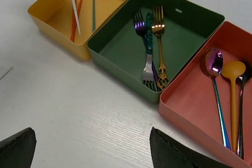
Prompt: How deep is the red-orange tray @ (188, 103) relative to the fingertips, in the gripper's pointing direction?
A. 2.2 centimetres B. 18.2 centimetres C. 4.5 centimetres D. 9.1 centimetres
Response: B. 18.2 centimetres

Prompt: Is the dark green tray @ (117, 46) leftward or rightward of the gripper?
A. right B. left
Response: A. right

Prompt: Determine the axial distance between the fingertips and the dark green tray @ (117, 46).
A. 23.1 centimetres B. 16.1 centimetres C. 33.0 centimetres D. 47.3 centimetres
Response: C. 33.0 centimetres

